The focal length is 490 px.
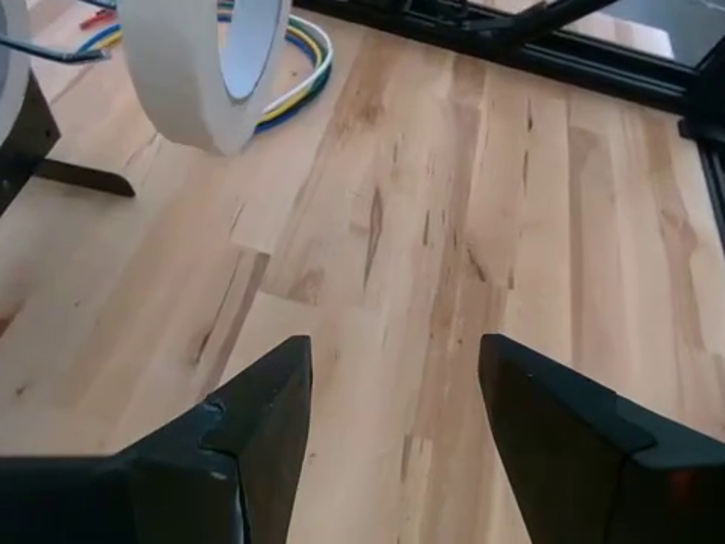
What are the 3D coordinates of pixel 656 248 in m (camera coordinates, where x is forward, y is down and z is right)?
(0.417, -0.020, 0.249)

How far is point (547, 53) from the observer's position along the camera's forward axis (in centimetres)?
53.1

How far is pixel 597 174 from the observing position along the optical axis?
0.459 m

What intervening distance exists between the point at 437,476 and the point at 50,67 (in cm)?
45.7

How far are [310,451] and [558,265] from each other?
0.240 metres

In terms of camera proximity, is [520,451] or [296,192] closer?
[520,451]

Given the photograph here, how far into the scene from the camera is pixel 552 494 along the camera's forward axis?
0.076 m

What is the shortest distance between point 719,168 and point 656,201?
10.8 cm

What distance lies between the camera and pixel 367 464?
281mm

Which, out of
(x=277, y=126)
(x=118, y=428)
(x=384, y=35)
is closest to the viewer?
(x=118, y=428)

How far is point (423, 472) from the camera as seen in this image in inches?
11.17

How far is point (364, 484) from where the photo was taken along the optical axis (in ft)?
0.901

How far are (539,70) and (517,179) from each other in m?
0.174

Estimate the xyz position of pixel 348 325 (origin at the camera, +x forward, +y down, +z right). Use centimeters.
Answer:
(32.9, 3.6, -1.0)

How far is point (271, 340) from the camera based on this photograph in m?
0.313

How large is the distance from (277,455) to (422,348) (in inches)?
10.24

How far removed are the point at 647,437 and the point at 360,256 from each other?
304mm

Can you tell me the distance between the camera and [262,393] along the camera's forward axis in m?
0.076

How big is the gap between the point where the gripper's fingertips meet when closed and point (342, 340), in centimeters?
21.5

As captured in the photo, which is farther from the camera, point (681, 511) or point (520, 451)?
point (520, 451)

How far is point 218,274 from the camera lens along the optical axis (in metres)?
0.334

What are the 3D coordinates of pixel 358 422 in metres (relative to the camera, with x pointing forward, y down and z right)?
(0.294, 0.091, -0.002)

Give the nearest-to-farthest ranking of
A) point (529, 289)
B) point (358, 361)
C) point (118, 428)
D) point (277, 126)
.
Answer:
1. point (118, 428)
2. point (358, 361)
3. point (529, 289)
4. point (277, 126)

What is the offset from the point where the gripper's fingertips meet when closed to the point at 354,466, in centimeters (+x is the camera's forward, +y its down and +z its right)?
(17.0, 9.1, -1.3)

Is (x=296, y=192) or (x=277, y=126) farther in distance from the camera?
(x=277, y=126)

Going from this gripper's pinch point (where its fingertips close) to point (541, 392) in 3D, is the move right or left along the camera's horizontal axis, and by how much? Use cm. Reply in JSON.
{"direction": "right", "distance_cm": 2.0}

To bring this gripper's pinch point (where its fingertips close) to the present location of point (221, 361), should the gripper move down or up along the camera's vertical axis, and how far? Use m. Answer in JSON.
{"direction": "down", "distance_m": 0.035}
